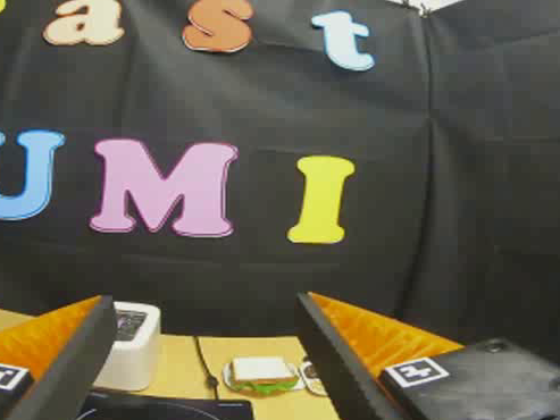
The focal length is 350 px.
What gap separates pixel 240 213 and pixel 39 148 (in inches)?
21.64

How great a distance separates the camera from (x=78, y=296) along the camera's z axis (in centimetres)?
75.9

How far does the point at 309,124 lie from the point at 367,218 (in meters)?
0.330

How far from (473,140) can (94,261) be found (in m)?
1.110

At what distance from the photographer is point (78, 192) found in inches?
28.92

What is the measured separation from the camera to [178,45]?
2.502ft

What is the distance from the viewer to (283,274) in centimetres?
88.9

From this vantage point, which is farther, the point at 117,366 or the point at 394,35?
the point at 394,35

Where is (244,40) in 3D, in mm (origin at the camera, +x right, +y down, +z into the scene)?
(-73, -511, 813)

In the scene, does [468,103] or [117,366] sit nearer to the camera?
[117,366]

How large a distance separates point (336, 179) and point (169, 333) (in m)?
0.633

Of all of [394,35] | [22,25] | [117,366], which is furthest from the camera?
[394,35]

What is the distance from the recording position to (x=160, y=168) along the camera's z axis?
0.779 metres

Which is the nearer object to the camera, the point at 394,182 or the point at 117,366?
the point at 117,366

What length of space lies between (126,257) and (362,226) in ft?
2.057

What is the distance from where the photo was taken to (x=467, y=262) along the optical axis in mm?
876

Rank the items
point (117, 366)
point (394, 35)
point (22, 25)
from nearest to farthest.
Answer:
point (117, 366) < point (22, 25) < point (394, 35)

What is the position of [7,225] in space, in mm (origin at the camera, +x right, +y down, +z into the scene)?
(-695, 64, 684)

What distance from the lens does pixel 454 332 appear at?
0.871 metres

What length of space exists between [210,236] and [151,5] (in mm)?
735

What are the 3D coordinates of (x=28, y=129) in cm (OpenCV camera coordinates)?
(-63.0, -22.6, 68.1)

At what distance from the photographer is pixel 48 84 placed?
2.232ft

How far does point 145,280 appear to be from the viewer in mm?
797
